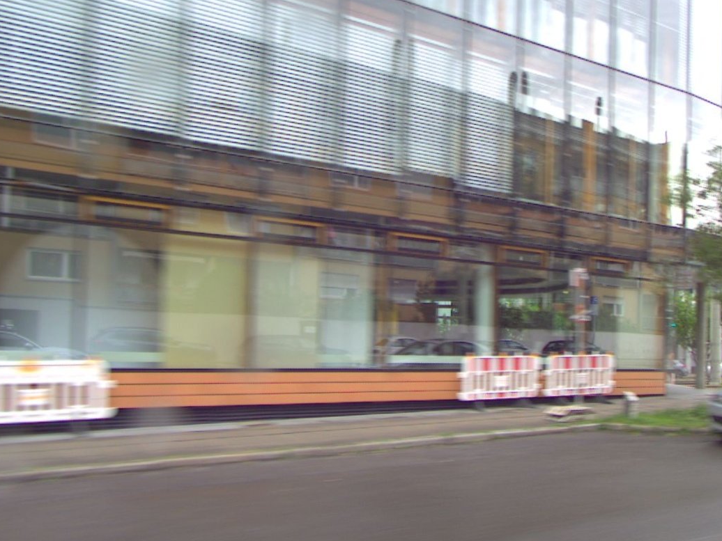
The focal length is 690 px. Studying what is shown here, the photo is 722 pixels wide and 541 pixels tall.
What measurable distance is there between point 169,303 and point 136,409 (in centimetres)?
170

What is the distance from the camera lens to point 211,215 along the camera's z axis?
11099mm

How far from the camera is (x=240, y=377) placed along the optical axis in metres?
11.2

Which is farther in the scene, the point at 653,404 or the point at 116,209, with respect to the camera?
the point at 653,404

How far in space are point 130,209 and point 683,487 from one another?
828 centimetres

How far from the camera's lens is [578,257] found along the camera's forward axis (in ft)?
51.2

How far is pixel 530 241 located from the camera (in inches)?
574

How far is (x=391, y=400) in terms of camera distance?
41.7ft

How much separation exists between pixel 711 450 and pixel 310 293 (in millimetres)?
6812

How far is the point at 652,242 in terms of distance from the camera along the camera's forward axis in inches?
661

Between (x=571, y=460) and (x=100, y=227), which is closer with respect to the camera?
(x=571, y=460)

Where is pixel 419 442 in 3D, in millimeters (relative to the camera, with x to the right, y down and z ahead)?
(893, 2524, 10333)

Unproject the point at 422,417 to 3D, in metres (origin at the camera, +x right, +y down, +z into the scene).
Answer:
(1.18, 2.70, 12.94)

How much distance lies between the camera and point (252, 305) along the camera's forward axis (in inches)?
458

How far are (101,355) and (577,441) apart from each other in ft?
25.9

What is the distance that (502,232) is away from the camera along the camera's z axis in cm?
1407

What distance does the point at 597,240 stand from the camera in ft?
51.0

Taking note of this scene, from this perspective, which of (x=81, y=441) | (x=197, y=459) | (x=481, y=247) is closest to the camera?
(x=197, y=459)

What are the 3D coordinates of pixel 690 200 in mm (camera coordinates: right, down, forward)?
(6055, -1222, 12823)

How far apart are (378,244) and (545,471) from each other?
5995 mm

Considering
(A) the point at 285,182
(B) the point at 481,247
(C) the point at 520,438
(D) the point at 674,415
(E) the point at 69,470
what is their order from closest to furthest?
(E) the point at 69,470
(C) the point at 520,438
(A) the point at 285,182
(D) the point at 674,415
(B) the point at 481,247

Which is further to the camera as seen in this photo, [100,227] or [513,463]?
[100,227]

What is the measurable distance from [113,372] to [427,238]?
6176 mm
